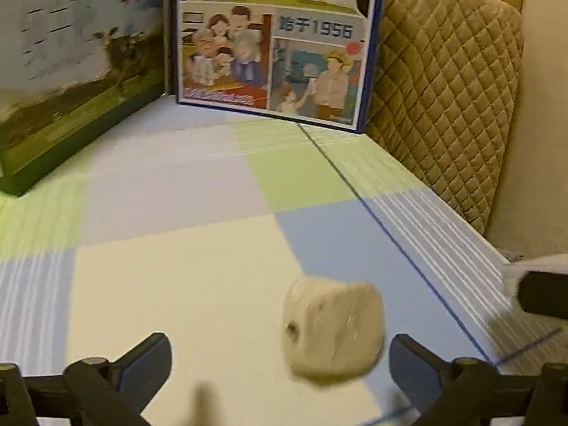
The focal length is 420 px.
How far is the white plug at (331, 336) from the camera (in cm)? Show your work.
Real size ≈ 4.6 cm
Endpoints: (329, 379), (336, 280)
Size in pixels = √((336 − 329)² + (379 − 280)²) = 99 px
Depth = focal length × real size ÷ size in pixels = 420 × 4.6 ÷ 99 = 19.5 cm
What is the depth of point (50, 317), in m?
0.213
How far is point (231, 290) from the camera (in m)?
0.244
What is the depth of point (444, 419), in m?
0.072
